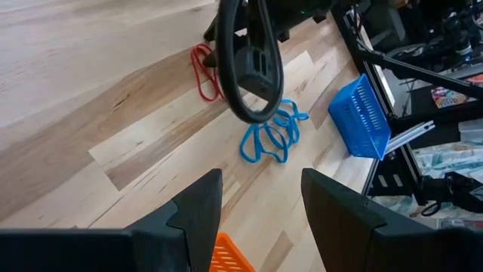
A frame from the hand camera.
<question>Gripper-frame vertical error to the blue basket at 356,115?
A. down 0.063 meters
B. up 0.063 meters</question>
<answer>A.</answer>
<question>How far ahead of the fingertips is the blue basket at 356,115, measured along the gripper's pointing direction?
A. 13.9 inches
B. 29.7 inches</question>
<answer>A.</answer>
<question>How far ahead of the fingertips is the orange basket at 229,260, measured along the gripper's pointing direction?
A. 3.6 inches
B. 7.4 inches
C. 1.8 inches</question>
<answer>A.</answer>
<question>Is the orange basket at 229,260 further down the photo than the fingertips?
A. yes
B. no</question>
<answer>A.</answer>
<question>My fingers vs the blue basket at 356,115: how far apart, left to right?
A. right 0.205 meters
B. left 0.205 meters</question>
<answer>A.</answer>
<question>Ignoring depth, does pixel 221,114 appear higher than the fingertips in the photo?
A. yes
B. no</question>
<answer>A.</answer>
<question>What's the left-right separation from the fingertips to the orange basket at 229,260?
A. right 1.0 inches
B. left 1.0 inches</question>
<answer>B.</answer>
